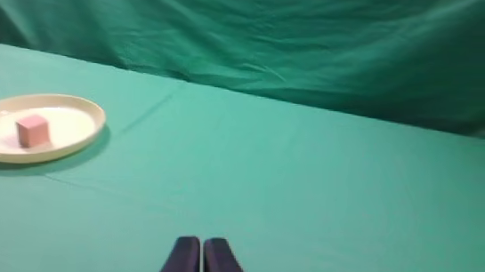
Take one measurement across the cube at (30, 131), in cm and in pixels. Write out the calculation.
Real span: about 4.0 cm
Opposite edges: (17, 133), (48, 129)
Span in pixels = sqrt((48 - 17)^2 + (133 - 129)^2) = 31 px
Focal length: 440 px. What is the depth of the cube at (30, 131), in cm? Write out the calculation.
Depth = focal length * real span / span in pixels = 440 * 4.0 / 31 = 56.8 cm
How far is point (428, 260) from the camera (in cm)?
41.6
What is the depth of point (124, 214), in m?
0.463
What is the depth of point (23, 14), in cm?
94.2
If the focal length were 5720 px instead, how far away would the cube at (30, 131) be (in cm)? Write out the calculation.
Depth = focal length * real span / span in pixels = 5720 * 4.0 / 31 = 738.1 cm
